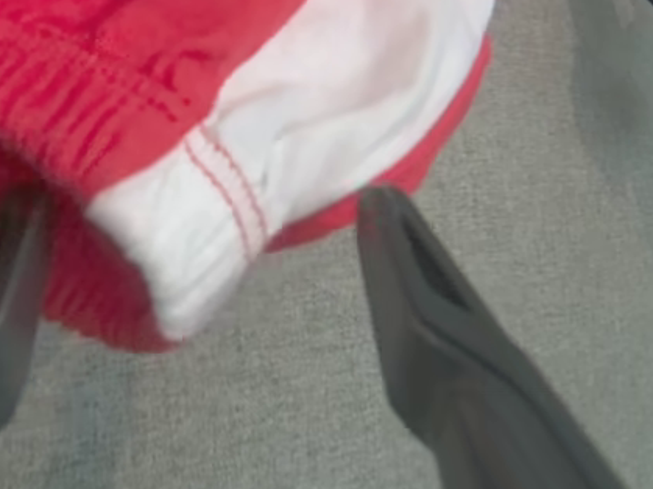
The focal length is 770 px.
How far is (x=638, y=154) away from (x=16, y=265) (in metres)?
0.27

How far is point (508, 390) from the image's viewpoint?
0.259ft

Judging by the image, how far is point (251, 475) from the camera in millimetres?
165

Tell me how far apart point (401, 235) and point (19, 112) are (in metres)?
0.05

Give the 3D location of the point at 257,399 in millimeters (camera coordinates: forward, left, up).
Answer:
(166, 15, -33)

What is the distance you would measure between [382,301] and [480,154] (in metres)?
0.14

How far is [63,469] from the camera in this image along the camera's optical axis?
0.440 feet

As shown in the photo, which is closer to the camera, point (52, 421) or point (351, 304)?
point (52, 421)

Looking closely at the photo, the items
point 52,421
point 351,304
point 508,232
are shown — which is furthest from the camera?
point 508,232

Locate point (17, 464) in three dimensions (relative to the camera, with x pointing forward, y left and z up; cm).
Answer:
(12.8, 5.3, -3.8)

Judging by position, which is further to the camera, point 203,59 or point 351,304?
point 351,304

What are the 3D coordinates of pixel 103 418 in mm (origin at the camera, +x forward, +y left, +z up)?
(140, 41, -32)

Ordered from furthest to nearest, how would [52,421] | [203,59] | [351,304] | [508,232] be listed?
1. [508,232]
2. [351,304]
3. [52,421]
4. [203,59]

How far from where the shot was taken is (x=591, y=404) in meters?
0.27

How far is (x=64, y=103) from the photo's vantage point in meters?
0.08

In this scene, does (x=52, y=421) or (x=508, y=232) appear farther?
(x=508, y=232)

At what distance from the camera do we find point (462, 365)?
0.08 meters

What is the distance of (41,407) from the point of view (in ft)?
0.43

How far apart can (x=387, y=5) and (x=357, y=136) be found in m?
0.03

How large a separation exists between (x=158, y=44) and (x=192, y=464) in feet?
0.30

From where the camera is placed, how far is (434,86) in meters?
0.13

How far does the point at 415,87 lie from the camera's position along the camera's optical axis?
0.403 feet

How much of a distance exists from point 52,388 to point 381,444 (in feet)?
0.29
